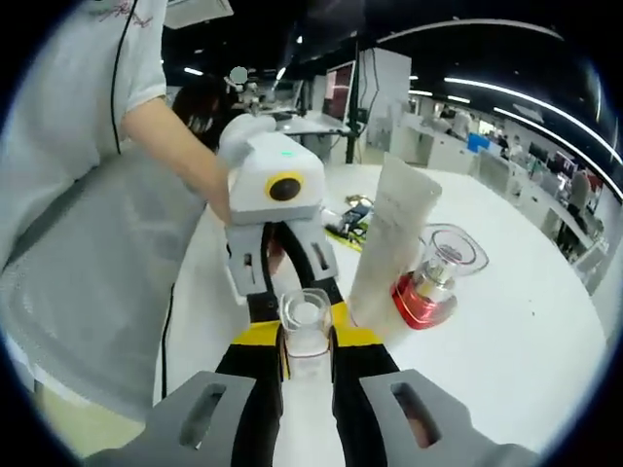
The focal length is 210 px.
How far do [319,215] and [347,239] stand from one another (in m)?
0.176

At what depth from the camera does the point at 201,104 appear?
0.547 metres

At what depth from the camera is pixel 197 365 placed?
16.8 cm

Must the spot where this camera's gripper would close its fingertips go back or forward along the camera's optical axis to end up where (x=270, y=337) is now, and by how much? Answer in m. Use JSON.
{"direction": "back", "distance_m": 0.032}

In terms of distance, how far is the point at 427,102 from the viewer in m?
3.749

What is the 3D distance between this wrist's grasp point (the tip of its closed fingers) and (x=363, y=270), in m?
0.058

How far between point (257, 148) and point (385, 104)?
450.9 cm

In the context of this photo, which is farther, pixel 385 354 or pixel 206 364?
pixel 206 364

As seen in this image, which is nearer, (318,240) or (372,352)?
(372,352)

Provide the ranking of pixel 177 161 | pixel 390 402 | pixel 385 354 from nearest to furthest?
pixel 390 402 < pixel 385 354 < pixel 177 161

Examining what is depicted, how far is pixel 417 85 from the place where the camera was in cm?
359.6

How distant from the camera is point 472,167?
1.690 metres

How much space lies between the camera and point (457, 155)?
1.910 m

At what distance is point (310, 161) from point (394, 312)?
112 mm

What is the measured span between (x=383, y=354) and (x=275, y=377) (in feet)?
0.147

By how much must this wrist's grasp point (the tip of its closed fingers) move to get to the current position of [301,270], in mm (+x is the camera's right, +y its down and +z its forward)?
(-17, -24, 45)

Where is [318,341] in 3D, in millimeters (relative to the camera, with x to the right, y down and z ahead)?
(6, 58, 100)

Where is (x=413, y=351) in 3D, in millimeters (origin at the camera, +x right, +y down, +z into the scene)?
(122, 137, 189)

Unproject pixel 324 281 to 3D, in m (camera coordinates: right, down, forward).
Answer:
(0.013, 0.038, 0.162)

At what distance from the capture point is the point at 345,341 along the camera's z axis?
87mm

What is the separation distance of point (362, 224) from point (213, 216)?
30.9 cm

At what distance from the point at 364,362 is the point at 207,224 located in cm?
39.7

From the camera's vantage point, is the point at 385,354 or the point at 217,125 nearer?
the point at 385,354

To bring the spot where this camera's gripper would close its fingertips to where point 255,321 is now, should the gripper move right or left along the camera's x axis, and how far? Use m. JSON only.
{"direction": "left", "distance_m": 0.048}

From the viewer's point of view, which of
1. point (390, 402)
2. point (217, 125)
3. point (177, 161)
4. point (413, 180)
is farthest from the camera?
point (217, 125)

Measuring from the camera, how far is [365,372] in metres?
0.063

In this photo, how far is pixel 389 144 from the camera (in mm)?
3291
